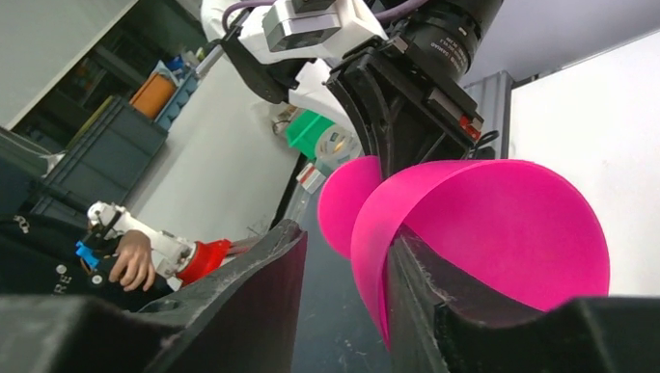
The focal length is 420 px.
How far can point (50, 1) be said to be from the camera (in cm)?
238.0

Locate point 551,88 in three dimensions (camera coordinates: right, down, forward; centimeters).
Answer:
(36.4, -16.1, 65.9)

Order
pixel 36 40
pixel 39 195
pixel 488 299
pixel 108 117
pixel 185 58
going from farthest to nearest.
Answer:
pixel 185 58 → pixel 36 40 → pixel 108 117 → pixel 39 195 → pixel 488 299

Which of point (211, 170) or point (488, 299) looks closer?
point (488, 299)

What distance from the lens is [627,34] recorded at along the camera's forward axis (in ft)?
2.094

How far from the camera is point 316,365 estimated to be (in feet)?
2.256

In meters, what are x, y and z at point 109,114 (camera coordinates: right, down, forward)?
(-1.113, -0.367, 2.134)

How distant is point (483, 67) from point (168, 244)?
895 millimetres

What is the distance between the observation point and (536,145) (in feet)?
2.013

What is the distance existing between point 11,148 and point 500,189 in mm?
2611

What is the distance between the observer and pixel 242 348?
62 millimetres

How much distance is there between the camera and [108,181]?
2082mm

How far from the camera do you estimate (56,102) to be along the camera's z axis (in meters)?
2.397

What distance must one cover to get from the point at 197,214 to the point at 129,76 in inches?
42.63

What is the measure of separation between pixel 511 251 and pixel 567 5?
2.154 ft

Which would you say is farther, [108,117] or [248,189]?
[248,189]

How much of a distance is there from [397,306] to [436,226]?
2.73 inches

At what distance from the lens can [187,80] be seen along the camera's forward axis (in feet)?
8.752

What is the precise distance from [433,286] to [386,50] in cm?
20.2

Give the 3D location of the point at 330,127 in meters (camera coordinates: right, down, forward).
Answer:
(0.002, -0.147, 1.038)

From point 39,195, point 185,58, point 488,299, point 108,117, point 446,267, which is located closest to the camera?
point 488,299

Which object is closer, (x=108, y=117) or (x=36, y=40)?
(x=108, y=117)

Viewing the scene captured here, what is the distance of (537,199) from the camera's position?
139mm
